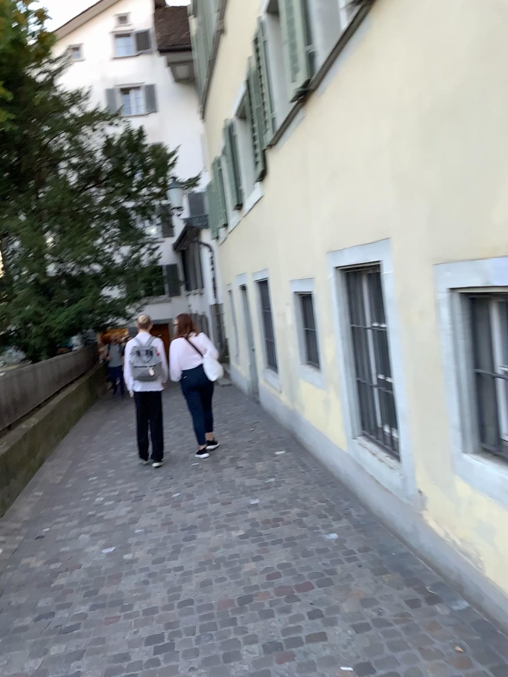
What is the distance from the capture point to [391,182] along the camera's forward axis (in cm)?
307

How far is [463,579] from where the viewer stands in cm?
275

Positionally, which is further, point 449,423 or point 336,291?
point 336,291

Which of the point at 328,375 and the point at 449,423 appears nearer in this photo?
the point at 449,423

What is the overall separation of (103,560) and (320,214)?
119 inches

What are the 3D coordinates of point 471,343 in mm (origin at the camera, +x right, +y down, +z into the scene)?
(1001, 58, 2586)

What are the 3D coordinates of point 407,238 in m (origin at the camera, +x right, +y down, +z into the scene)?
(0.81, -0.49, 2.94)

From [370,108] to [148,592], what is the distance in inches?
122

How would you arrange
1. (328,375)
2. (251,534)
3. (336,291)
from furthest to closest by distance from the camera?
(328,375), (336,291), (251,534)

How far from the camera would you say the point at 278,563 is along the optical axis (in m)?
3.44

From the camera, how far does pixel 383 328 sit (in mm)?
3713

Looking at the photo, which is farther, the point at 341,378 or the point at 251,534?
the point at 341,378

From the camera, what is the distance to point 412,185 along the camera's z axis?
281 cm

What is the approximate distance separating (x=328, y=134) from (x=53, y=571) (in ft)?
11.9

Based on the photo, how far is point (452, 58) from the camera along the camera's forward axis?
2326 mm

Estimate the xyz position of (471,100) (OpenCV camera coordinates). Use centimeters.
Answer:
(86, -91, 222)

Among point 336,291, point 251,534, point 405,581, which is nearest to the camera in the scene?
point 405,581

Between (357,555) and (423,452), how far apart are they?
0.81 metres

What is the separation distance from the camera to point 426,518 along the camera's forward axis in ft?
10.3

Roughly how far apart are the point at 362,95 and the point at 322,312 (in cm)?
195

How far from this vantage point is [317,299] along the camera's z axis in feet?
16.4

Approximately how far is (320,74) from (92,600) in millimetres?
3904

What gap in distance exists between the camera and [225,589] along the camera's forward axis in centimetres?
320
